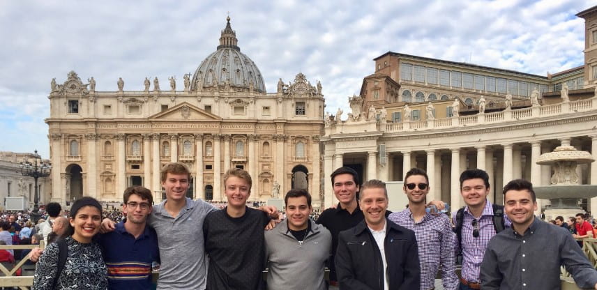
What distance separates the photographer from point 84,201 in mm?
5289

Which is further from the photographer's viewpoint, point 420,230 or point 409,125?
point 409,125

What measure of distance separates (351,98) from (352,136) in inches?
170

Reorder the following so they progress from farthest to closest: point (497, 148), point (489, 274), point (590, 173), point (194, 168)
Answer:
point (194, 168)
point (497, 148)
point (590, 173)
point (489, 274)

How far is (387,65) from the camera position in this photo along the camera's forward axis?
207 ft

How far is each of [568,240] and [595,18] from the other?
165ft

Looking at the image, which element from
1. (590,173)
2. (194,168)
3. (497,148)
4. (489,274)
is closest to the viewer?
(489,274)

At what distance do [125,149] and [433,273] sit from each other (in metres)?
76.7

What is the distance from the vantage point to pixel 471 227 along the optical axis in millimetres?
6160

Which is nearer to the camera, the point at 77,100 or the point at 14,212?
the point at 14,212

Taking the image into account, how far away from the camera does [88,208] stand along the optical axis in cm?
521

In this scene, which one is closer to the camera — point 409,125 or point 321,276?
point 321,276

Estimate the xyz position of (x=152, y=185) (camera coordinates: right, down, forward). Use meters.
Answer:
(-22.77, 6.36, 75.12)

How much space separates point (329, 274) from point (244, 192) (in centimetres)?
156

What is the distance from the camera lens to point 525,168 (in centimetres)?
3625

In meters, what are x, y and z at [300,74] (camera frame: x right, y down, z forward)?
(0.40, -11.61, 79.81)

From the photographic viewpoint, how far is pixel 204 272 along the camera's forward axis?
595 centimetres

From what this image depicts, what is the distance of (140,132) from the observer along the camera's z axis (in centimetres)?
7656

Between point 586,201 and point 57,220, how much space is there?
3341 cm

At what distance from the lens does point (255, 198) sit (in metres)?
76.0

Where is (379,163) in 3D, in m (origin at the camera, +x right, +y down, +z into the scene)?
(6.56, 1.50, 39.25)

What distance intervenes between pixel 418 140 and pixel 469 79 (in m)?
31.9

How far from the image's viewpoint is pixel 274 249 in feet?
18.7
